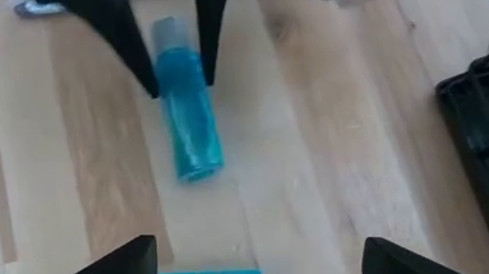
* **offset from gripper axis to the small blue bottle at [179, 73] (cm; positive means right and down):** [-3, -3]
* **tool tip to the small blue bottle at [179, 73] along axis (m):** 0.14
